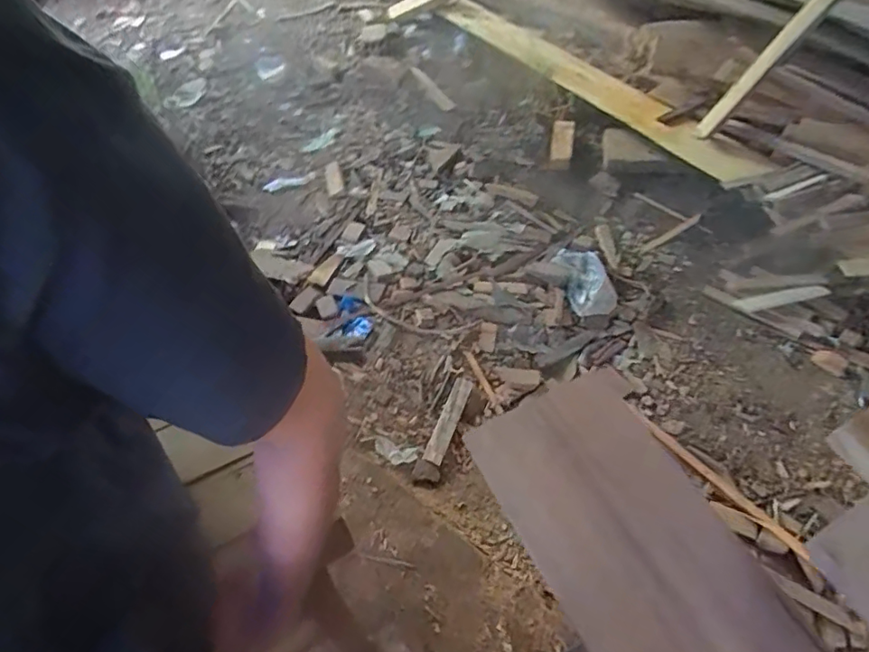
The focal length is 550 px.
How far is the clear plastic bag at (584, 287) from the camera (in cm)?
142.0
